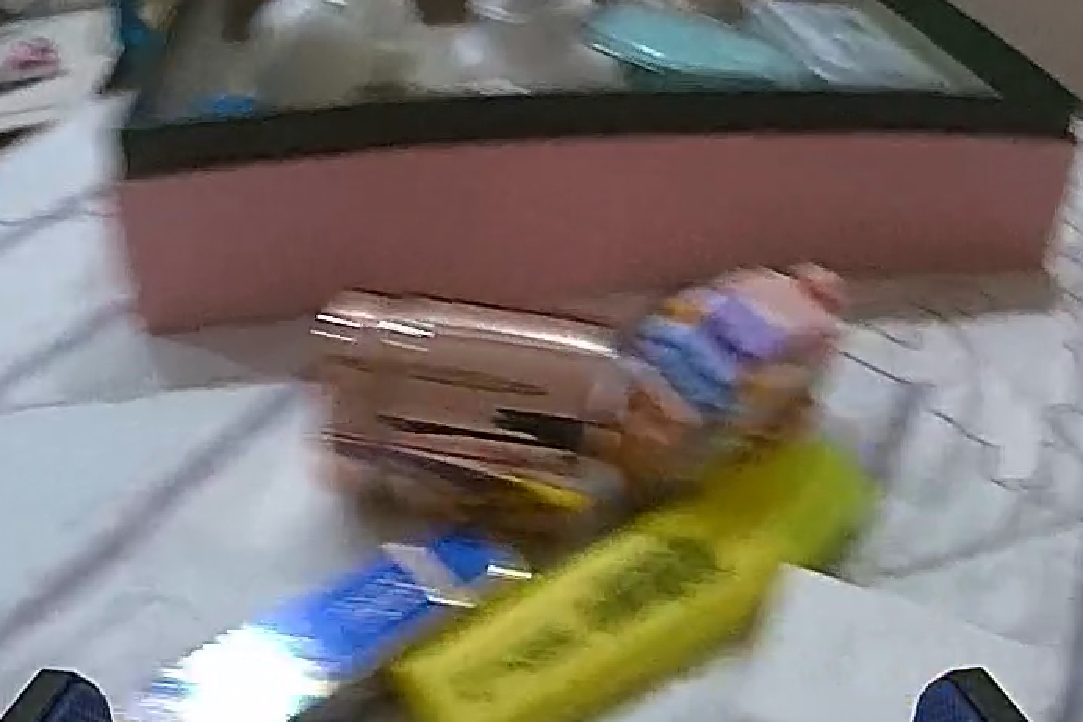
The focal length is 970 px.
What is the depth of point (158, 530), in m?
0.191
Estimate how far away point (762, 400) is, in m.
0.176
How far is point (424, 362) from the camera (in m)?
0.176
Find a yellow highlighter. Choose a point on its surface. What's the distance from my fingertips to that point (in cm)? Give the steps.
Where the fingertips would meet: pixel (500, 650), depth ≈ 13.1 cm
Yellow highlighter: pixel (670, 586), depth ≈ 16.9 cm
Forward = object depth - fingertip depth = 16.9 - 13.1 = 3.8 cm
Right of the fingertips ≈ 3.0 cm
Down from the fingertips ≈ -0.1 cm
Straight-line distance = √(forward² + right² + down²) = √(3.8² + 3.0² + (-0.1)²) = 4.8 cm
